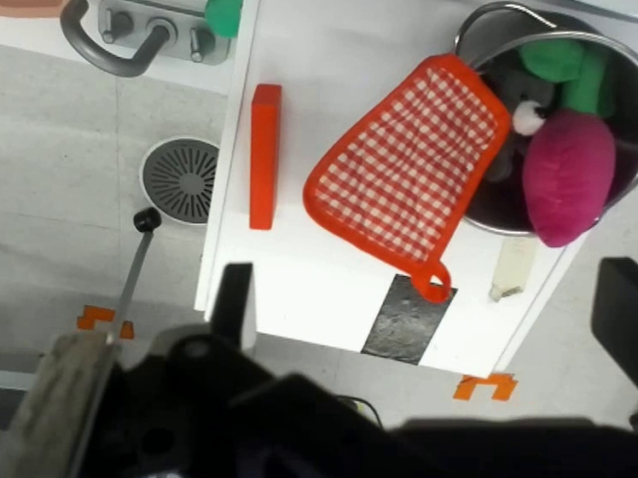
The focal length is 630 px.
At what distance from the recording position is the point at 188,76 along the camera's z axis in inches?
30.66

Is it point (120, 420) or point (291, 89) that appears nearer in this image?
point (120, 420)

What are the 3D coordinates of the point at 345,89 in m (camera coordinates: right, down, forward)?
(0.016, -0.092, 0.380)

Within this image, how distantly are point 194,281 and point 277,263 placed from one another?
1.155 m

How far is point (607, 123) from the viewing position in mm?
359

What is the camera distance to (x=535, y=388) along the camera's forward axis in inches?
67.79

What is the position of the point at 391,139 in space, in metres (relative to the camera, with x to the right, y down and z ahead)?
(0.036, -0.050, 0.308)

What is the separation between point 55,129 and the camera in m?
1.381

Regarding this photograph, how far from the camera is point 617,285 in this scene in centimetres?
15.2

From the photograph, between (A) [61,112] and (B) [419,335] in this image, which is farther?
(A) [61,112]

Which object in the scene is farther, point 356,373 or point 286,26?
point 356,373

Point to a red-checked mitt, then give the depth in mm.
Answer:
[408, 167], 330 mm

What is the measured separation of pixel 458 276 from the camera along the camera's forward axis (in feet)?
1.460

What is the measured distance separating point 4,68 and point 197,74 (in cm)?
75.5

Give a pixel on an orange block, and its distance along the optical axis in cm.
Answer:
(265, 157), 37.6 cm

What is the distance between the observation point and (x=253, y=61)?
0.373m

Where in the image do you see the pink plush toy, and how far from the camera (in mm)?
(570, 170), 322 mm

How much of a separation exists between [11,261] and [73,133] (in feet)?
1.514

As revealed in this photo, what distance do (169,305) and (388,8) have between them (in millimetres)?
1383

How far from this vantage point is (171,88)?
1.279 meters
